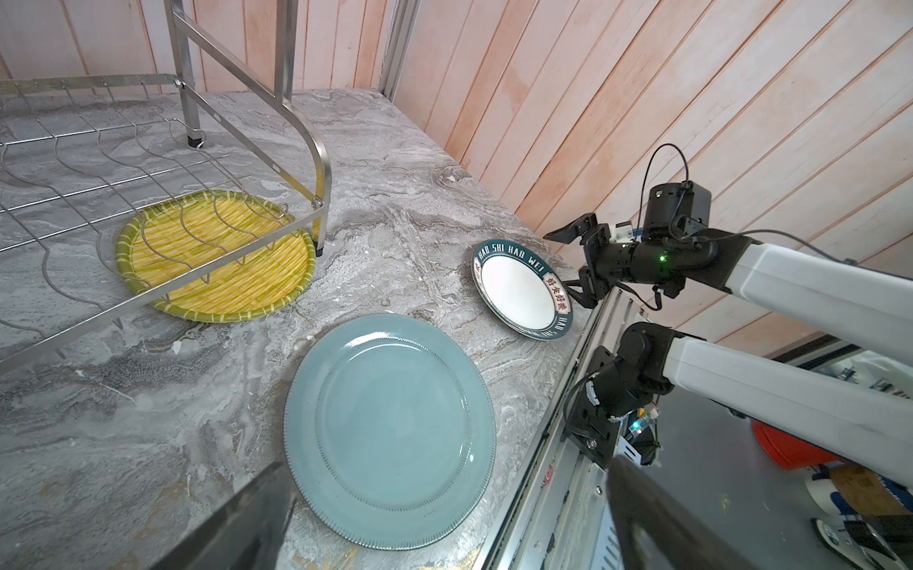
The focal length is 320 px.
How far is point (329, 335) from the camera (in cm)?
34.8
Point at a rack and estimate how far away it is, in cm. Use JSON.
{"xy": [100, 157], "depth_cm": 37.9}
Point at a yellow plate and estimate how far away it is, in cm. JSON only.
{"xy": [223, 216], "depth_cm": 38.7}
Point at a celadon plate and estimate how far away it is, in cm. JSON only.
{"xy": [388, 404], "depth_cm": 34.5}
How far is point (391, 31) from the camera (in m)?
0.742
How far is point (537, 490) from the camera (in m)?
0.372
